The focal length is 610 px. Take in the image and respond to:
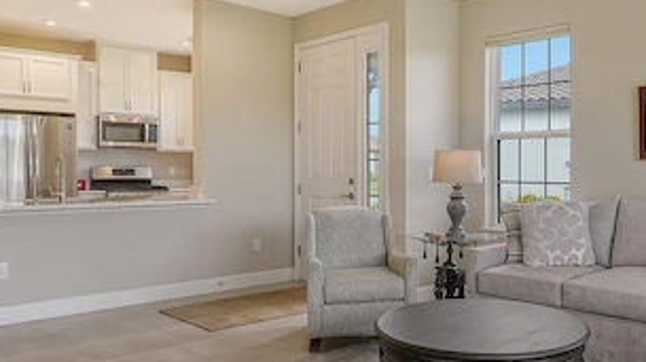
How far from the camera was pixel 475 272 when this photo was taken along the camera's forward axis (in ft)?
13.2

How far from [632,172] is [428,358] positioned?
2.62m

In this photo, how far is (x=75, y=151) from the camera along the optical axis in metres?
7.56

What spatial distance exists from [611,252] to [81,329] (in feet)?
12.3

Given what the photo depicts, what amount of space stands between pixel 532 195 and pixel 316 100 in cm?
234

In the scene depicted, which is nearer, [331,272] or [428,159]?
[331,272]

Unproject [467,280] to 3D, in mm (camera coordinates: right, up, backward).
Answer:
(991, -676, -4082)

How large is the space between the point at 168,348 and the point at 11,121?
394cm

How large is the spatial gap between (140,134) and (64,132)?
2.66 feet

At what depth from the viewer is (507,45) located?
5135 millimetres

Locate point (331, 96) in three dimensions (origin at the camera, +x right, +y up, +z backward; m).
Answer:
(0.11, 0.81, -5.94)

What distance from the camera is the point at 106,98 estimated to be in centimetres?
777

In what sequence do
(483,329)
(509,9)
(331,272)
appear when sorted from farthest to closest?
(509,9) > (331,272) > (483,329)

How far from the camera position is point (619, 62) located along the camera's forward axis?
420 centimetres

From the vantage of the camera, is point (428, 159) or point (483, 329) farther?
point (428, 159)

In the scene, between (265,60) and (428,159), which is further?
(265,60)

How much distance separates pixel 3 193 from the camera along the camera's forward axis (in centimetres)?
692

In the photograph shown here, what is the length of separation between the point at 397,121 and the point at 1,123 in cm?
422

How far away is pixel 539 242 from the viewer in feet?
12.9

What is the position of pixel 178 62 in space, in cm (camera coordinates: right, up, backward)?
(-180, 155, -842)

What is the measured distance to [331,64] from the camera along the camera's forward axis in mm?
5938

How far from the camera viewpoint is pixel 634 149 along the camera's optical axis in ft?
13.6

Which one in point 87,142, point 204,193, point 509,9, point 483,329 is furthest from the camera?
point 87,142
